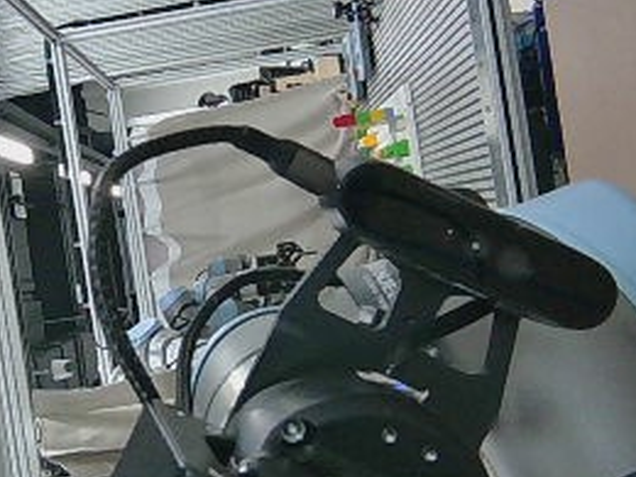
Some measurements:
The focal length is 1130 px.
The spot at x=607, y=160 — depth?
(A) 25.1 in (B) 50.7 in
B
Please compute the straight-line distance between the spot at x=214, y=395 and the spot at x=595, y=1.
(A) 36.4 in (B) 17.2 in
A
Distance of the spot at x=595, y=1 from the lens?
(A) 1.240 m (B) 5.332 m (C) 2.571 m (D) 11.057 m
A
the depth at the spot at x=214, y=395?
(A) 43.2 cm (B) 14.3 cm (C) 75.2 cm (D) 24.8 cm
A
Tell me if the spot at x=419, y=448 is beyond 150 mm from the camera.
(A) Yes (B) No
A
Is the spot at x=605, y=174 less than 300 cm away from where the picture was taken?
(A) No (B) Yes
B
